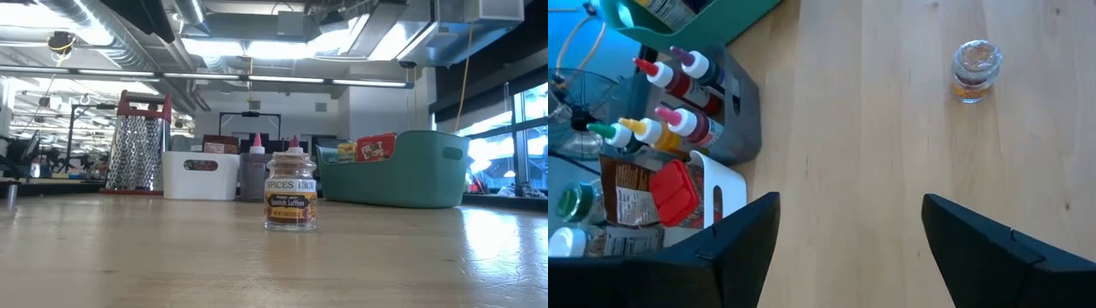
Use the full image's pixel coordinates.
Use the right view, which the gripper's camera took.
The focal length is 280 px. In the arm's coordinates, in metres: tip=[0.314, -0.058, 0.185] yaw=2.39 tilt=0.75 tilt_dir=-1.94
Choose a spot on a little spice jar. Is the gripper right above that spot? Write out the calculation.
Little spice jar: pixel (973, 70)
Going straight down, the gripper lands at: (897, 234)
Gap right in the image: about 0.085 m
Gap up in the image: about 0.135 m
Image right, in the arm's axes = (cos(yaw), sin(yaw)) = (cos(2.39), sin(2.39)) = (-0.731, 0.683)
Image up, in the arm's axes = (-sin(yaw), cos(yaw)) = (-0.683, -0.731)
Move = gap right * image right + gap up * image up = 0.085 * (-0.731, 0.683) + 0.135 * (-0.683, -0.731) = (-0.154, -0.041) m
New position = tip + move = (0.314, -0.058) + (-0.154, -0.041) = (0.160, -0.099) m
Length of the move = sqrt((-0.154)^2 + (-0.041)^2) = 0.159 m
Lined up (within 0.02 m)? 0.159 >= 0.02, so no
